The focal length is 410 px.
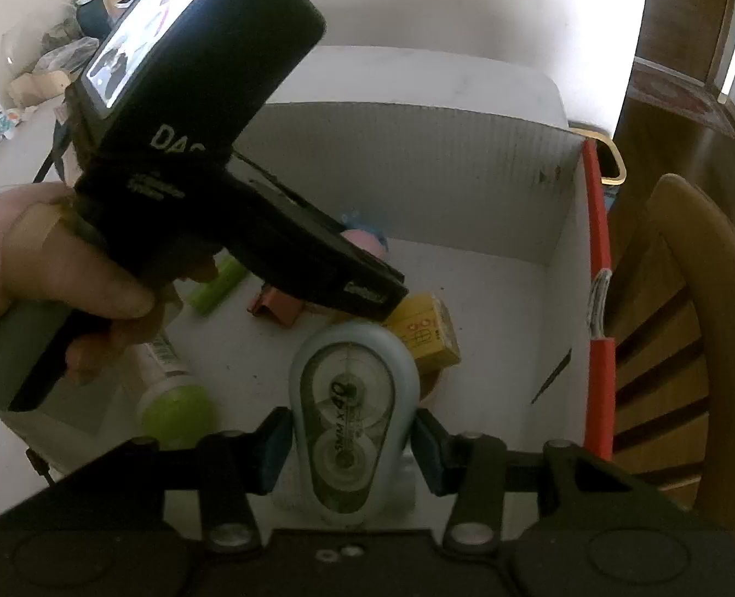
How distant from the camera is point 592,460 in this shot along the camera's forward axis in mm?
75

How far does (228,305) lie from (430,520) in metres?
0.186

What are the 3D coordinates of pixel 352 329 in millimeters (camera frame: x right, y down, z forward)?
(-5, 10, 128)

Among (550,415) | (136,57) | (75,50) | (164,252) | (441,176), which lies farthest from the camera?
(75,50)

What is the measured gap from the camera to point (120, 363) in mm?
210

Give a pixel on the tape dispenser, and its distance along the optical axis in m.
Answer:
[348, 418], 0.125 m

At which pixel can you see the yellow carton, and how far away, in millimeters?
[425, 331], 179 millimeters

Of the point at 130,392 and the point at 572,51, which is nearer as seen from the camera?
the point at 130,392

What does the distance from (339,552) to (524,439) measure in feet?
0.550

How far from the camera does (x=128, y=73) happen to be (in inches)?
3.17

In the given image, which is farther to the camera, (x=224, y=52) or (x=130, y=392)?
(x=130, y=392)

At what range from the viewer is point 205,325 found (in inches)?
10.24

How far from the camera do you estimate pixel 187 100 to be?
0.291 feet

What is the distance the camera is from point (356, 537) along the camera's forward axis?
0.177ft

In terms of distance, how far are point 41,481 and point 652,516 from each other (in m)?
0.347

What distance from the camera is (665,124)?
1.524 metres

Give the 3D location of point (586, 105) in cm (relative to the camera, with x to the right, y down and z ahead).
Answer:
(65.3, -57.9, 98.6)

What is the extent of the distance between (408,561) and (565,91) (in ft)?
4.158

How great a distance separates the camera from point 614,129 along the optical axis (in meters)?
1.009
